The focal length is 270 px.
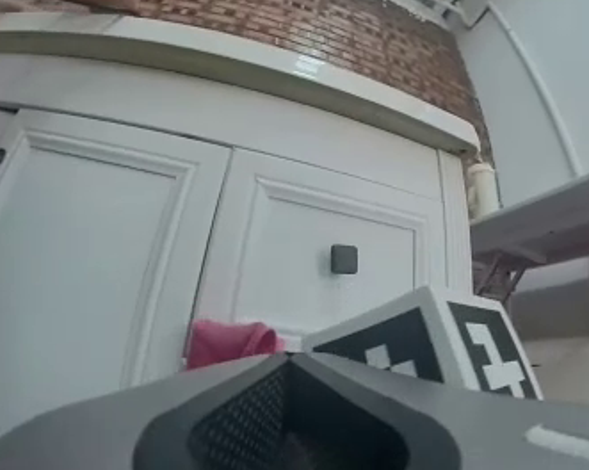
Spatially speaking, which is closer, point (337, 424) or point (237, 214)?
point (337, 424)

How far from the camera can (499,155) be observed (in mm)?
1225

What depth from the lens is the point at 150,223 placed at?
0.244 meters

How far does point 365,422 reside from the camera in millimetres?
67

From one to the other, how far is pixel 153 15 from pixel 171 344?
1320mm

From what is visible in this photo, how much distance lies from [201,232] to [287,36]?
1.193 meters

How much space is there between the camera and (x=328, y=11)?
1206 mm

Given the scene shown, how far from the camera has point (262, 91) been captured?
1.044ft

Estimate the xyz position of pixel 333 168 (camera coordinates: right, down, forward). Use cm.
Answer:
(4.7, -8.0, 31.4)

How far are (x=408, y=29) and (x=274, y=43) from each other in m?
1.072

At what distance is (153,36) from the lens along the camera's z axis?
0.253 meters

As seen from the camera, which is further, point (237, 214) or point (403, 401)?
point (237, 214)

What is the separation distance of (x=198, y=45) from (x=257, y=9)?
1153 millimetres

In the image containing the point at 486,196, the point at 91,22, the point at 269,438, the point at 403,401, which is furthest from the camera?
the point at 486,196

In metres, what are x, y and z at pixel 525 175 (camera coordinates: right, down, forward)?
(1.137, -0.284, 1.066)

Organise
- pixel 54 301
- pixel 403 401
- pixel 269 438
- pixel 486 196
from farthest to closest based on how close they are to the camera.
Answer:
pixel 486 196 > pixel 54 301 > pixel 269 438 > pixel 403 401

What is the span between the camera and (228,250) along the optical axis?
0.836 feet

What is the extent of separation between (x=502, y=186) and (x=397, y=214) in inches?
51.46

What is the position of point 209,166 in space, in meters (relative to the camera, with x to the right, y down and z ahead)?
(-0.091, -0.073, 0.272)

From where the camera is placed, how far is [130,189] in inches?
9.73

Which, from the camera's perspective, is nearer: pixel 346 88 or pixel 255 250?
pixel 255 250

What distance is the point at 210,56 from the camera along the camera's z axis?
0.896ft

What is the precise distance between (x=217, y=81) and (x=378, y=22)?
63.41 inches
